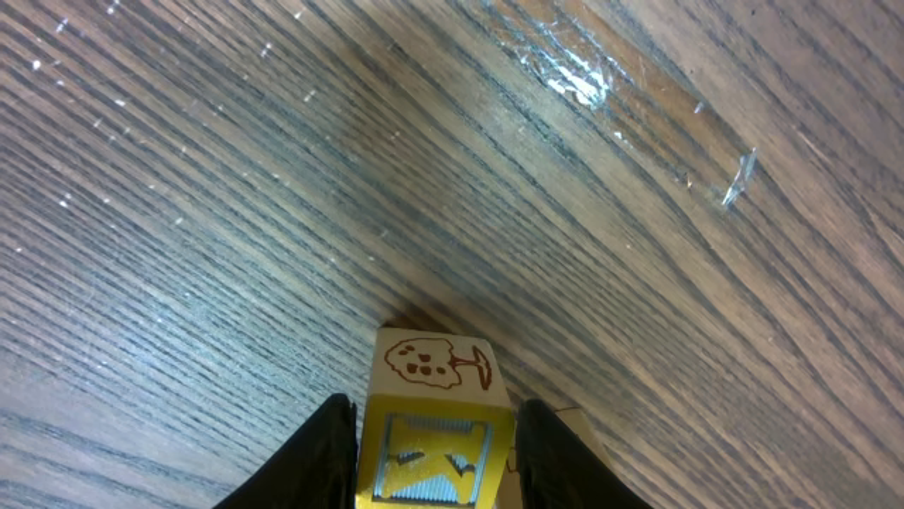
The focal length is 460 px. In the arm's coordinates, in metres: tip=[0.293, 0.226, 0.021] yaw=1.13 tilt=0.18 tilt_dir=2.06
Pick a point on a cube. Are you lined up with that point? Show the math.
Cube: at (438, 437)
Where the gripper would land: (447, 421)
Error right in the image ~ -0.002 m
Error up in the image ~ 0.000 m
Image right, in the arm's axes = (cos(yaw), sin(yaw)) = (cos(1.13), sin(1.13)) = (0.427, 0.904)
Image up, in the arm's axes = (-sin(yaw), cos(yaw)) = (-0.904, 0.427)
Move = error right * image right + error up * image up = -0.002 * (0.427, 0.904) + 0.000 * (-0.904, 0.427) = (-0.001, -0.002) m
Goal = tip + move = (0.293, 0.226) + (-0.001, -0.002) = (0.292, 0.224) m
Distance to move = sqrt((-0.001)**2 + (-0.002)**2) = 0.002 m
Lined up (within 0.02 m)? 0.002 < 0.02, so yes
